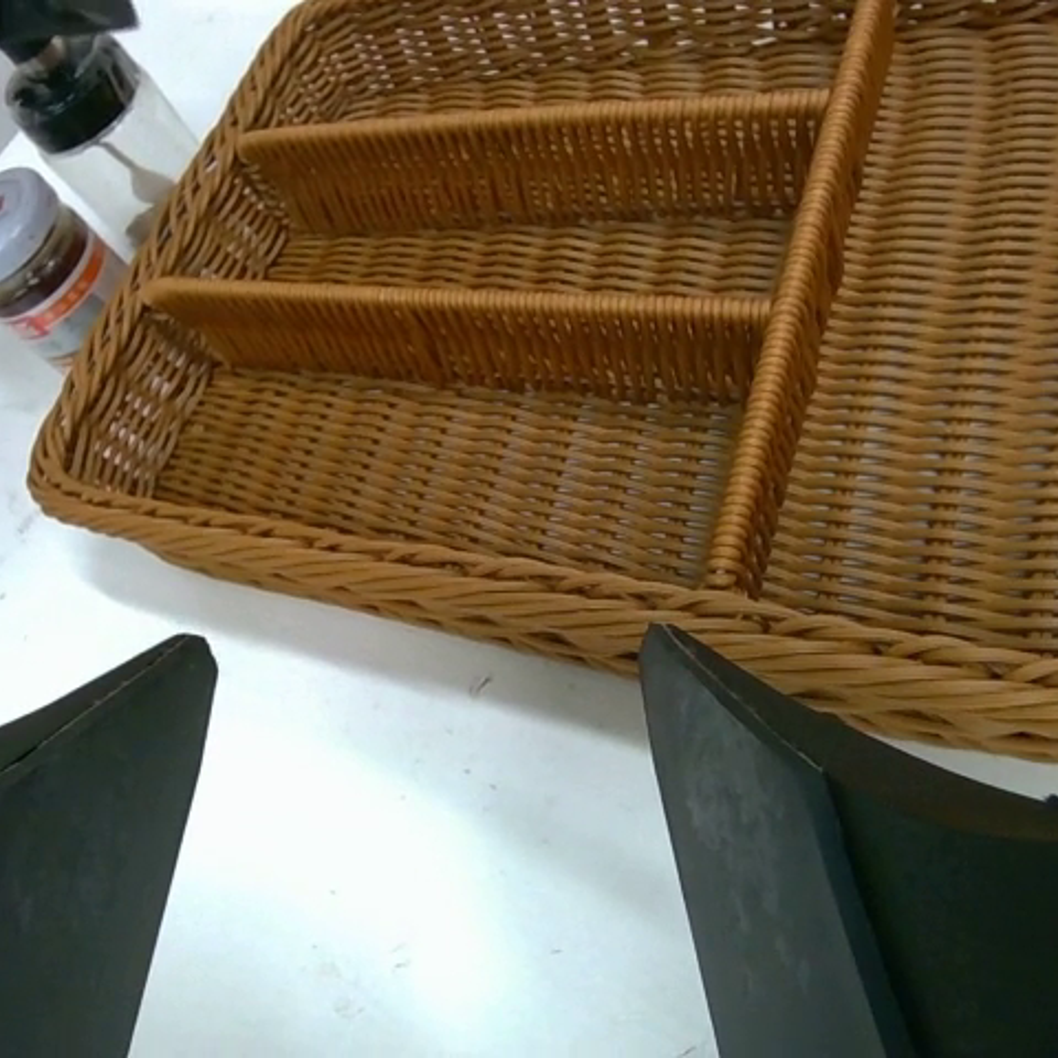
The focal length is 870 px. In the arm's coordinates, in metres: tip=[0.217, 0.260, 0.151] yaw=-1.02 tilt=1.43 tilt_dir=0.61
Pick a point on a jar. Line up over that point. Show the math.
Jar: at (20, 252)
Going straight down, the gripper lands at: (612, 819)
Error right in the picture ≈ -0.205 m
Error up in the picture ≈ 0.232 m
Picture right, in the arm's axes = (cos(yaw), sin(yaw)) = (cos(-1.02), sin(-1.02)) = (0.523, -0.852)
Picture up, in the arm's axes = (-sin(yaw), cos(yaw)) = (0.852, 0.523)
Move = error right × picture right + error up × picture up = -0.205 × (0.523, -0.852) + 0.232 × (0.852, 0.523) = (0.090, 0.296) m
Goal = tip + move = (0.217, 0.260) + (0.090, 0.296) = (0.307, 0.556) m
Length of the move = √(0.090² + 0.296²) = 0.309 m
Lined up to begin with (within 0.02 m)? 0.309 ≥ 0.02, so no
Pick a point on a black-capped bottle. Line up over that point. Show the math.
Black-capped bottle: at (87, 100)
Going straight down, the gripper lands at: (612, 819)
Error right in the picture ≈ -0.175 m
Error up in the picture ≈ 0.303 m
Picture right, in the arm's axes = (cos(yaw), sin(yaw)) = (cos(-1.02), sin(-1.02)) = (0.523, -0.852)
Picture up, in the arm's axes = (-sin(yaw), cos(yaw)) = (0.852, 0.523)
Move = error right × picture right + error up × picture up = -0.175 × (0.523, -0.852) + 0.303 × (0.852, 0.523) = (0.167, 0.308) m
Goal = tip + move = (0.217, 0.260) + (0.167, 0.308) = (0.384, 0.568) m
Length of the move = √(0.167² + 0.308²) = 0.350 m
Lined up to begin with (within 0.02 m)? 0.350 ≥ 0.02, so no
